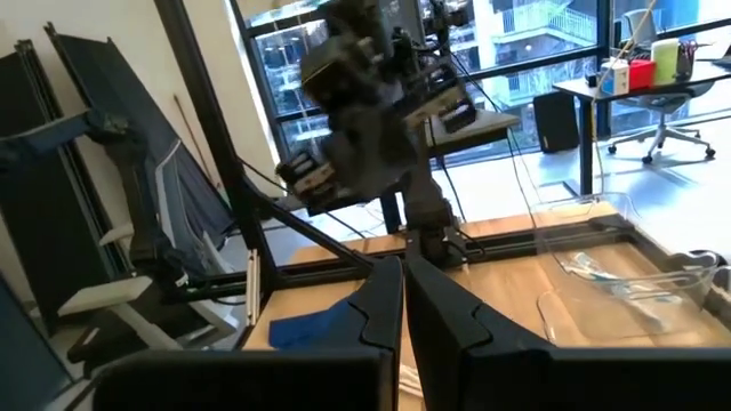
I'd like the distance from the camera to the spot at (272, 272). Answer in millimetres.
798 mm.
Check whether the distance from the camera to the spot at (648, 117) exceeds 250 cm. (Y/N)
Y.
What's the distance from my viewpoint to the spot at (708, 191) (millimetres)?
Roughly 2435 mm.
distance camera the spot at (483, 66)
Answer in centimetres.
I'd say 354 cm.
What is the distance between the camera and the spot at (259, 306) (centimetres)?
I'd say 75 cm.
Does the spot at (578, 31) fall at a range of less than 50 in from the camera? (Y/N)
N.
